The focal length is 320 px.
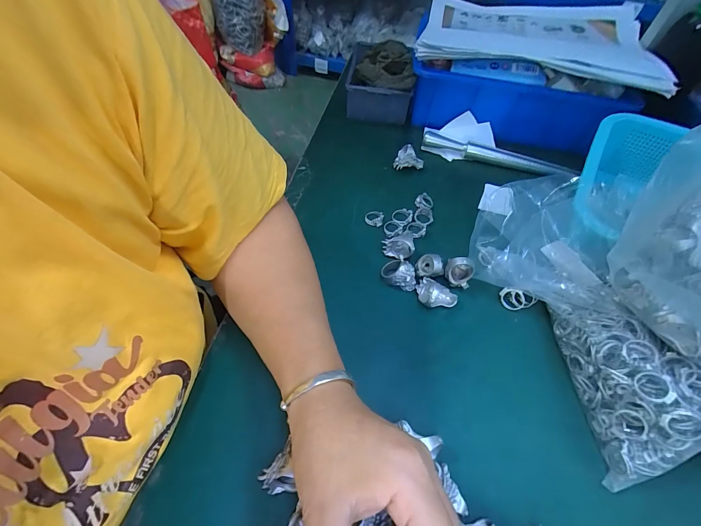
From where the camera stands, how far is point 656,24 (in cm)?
41.0

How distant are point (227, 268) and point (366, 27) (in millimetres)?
2727

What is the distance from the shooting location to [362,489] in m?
0.158

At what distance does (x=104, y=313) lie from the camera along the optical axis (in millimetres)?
153

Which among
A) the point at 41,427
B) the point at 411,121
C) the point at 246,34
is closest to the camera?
the point at 41,427

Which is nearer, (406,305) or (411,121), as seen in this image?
(406,305)

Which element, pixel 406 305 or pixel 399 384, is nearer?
pixel 399 384

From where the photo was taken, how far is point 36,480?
0.151m

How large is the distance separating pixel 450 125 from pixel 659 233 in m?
0.289

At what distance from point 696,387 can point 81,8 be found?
401 millimetres

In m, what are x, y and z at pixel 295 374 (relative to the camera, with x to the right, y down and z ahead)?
(-0.035, 0.072, 0.209)

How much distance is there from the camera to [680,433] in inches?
8.73

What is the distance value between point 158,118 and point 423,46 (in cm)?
38.1

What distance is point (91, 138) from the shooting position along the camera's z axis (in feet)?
0.429

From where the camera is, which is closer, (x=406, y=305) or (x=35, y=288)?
(x=35, y=288)

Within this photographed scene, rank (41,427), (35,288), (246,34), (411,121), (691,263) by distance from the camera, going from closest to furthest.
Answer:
(35,288) < (41,427) < (691,263) < (411,121) < (246,34)

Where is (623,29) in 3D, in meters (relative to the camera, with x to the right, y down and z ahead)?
(0.379, -0.324, 0.448)

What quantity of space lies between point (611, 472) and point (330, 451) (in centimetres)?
23.4

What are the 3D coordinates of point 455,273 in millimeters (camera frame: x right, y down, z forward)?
(110, 11, 338)

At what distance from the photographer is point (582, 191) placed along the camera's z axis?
0.316m

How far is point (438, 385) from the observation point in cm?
27.8

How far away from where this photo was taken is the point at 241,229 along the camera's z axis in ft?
0.798

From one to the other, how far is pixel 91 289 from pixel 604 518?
14.09 inches
